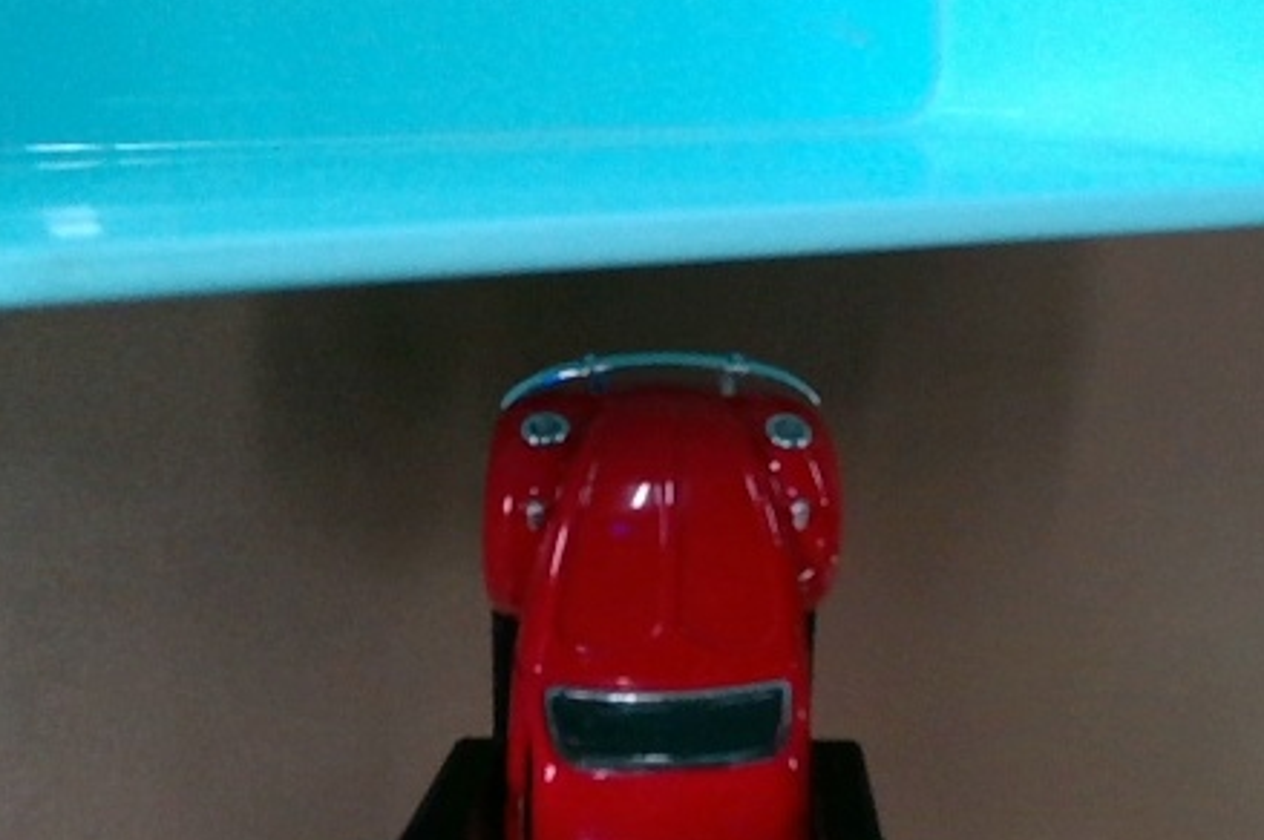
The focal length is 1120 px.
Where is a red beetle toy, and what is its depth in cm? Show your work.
Pixel: (657, 711)
Edge pixels: (499, 717), (807, 717)
Apparent size = 807 - 499 = 308 px
Physical size ≈ 3.7 cm
Distance = focal length × physical size / apparent size = 1120 × 3.7 / 308 = 13.5 cm
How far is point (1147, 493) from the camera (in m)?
0.232
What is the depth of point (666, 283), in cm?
18.6
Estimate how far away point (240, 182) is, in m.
0.128
